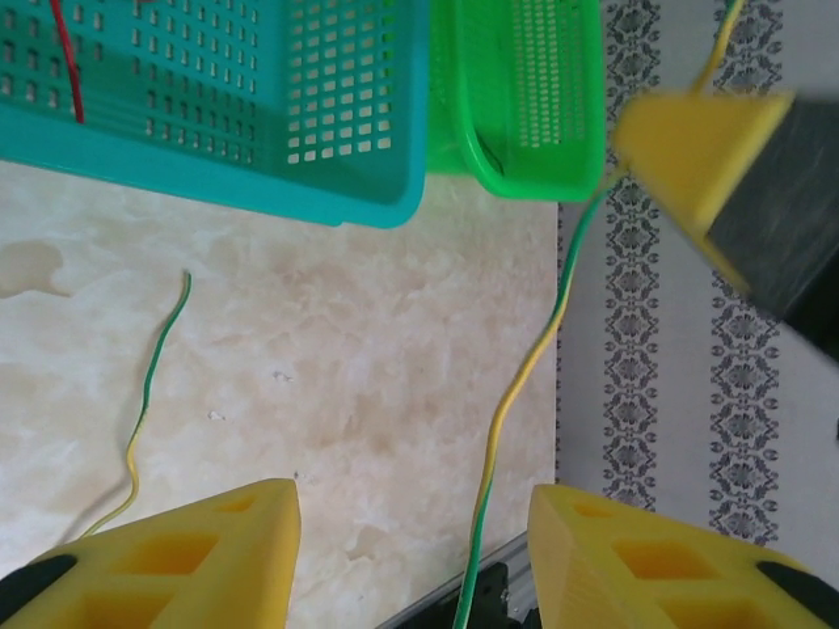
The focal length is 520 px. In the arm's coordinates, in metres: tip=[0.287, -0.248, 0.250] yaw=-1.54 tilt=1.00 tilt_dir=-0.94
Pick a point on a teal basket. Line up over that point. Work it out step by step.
Teal basket: at (283, 108)
Going straight down, the gripper lands at: (19, 402)
Error right in the image ≈ 0.133 m
Error up in the image ≈ 0.180 m
Image right, in the arm's axes = (cos(yaw), sin(yaw)) = (cos(-1.54), sin(-1.54)) = (0.031, -1.000)
Image up, in the arm's axes = (-sin(yaw), cos(yaw)) = (1.000, 0.031)
Move = error right * image right + error up * image up = 0.133 * (0.031, -1.000) + 0.180 * (1.000, 0.031) = (0.184, -0.127) m
Target = tip + move = (0.287, -0.248) + (0.184, -0.127) = (0.471, -0.375) m
Length of the move = sqrt(0.184^2 + (-0.127)^2) = 0.224 m
Lined up already (within 0.02 m)? 0.224 >= 0.02, so no
